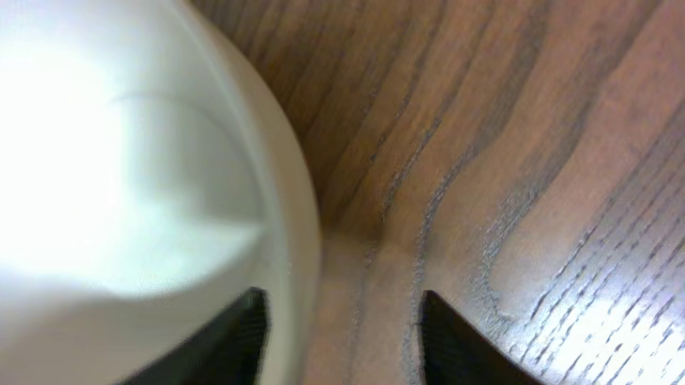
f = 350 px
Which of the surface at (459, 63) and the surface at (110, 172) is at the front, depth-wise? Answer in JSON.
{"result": "surface at (459, 63)"}
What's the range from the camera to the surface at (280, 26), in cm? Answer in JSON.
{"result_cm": 11.6}
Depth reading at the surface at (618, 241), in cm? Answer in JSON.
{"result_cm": 10.3}
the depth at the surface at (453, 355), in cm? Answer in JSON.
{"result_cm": 6.7}
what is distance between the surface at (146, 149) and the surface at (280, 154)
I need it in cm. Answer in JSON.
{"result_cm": 5.3}
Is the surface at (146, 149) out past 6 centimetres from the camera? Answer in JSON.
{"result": true}
